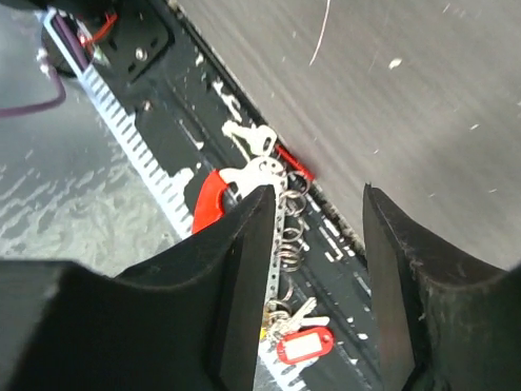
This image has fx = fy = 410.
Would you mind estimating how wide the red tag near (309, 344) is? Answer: Something like 0.024m.
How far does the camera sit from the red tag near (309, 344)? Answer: It's about 0.345m away.
